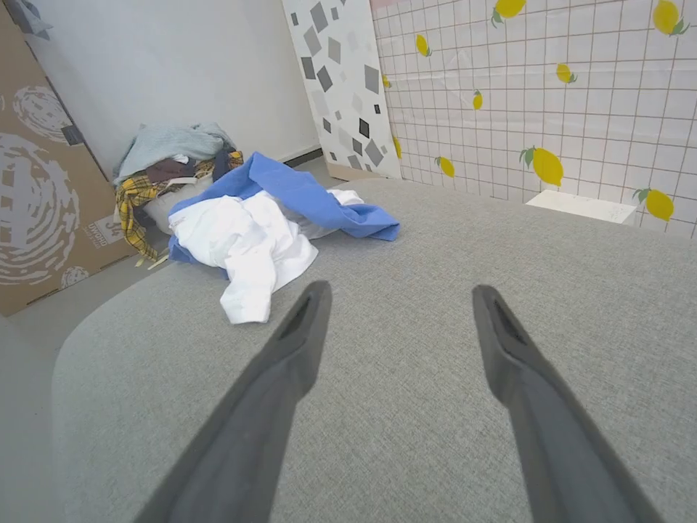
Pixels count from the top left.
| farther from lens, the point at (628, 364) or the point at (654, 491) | the point at (628, 364) |
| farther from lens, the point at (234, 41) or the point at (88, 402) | the point at (234, 41) |
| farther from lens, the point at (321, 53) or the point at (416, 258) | the point at (321, 53) |
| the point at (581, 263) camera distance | 282 mm |
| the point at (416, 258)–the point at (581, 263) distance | 145 mm |
